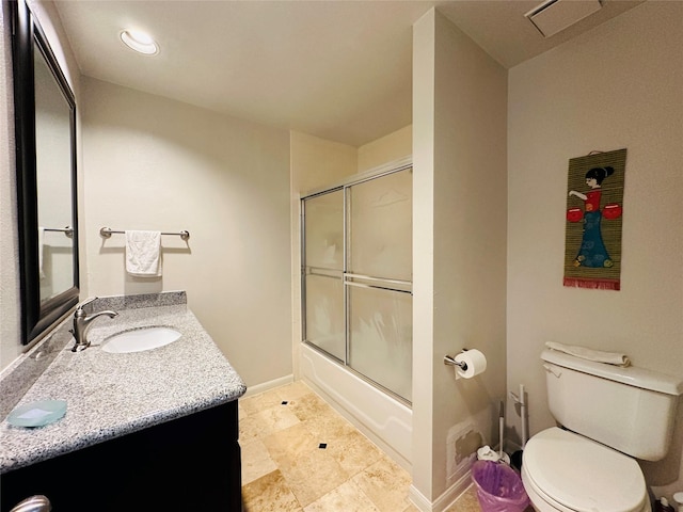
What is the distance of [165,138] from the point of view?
6.37 ft

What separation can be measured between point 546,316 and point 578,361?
0.94 feet

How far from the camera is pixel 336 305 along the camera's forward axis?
242 cm

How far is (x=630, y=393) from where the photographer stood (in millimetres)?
1163

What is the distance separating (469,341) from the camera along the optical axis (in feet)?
4.79

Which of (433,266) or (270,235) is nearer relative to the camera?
(433,266)

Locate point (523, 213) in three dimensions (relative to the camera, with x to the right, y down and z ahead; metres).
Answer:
(1.08, -0.25, 1.63)

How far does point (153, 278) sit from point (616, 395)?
8.70 feet

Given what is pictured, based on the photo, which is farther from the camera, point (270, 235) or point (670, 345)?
point (270, 235)

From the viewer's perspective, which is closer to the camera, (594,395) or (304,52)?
(594,395)

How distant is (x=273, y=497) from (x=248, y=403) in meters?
0.94

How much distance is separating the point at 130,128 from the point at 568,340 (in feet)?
9.65

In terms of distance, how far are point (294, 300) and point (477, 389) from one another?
1.64m

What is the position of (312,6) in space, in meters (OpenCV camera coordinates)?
(-0.13, -1.10, 1.21)

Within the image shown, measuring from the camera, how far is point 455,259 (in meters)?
1.36

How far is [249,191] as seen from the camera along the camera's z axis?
90.5 inches

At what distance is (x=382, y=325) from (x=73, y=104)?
2.21 meters

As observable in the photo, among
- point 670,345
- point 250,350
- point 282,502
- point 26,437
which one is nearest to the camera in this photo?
point 26,437

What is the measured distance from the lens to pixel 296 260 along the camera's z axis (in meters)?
2.58

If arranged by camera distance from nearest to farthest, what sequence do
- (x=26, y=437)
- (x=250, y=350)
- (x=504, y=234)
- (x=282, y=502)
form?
(x=26, y=437) < (x=282, y=502) < (x=504, y=234) < (x=250, y=350)

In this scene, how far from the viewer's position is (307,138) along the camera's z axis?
260 cm

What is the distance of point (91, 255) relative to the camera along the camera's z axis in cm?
171

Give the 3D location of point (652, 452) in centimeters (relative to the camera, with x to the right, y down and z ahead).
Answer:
(127, 80, 112)
